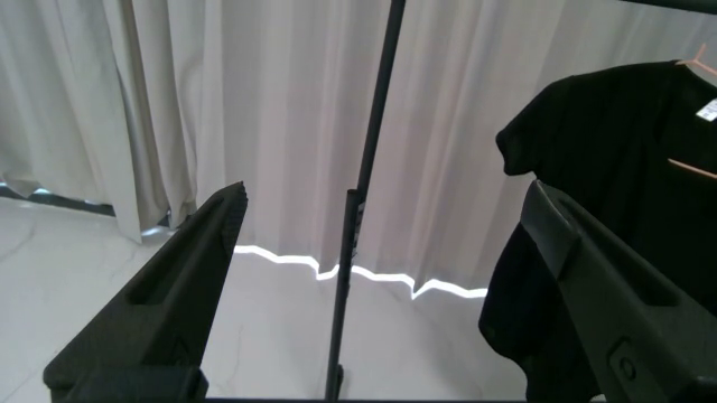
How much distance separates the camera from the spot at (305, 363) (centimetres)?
approximately 120.6 cm

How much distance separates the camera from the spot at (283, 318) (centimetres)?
approximately 135.9 cm

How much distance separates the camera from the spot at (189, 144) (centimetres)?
approximately 150.0 cm

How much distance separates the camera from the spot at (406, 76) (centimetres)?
approximately 129.5 cm

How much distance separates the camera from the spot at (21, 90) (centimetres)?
approximately 148.4 cm

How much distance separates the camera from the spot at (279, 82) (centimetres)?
approximately 134.6 cm

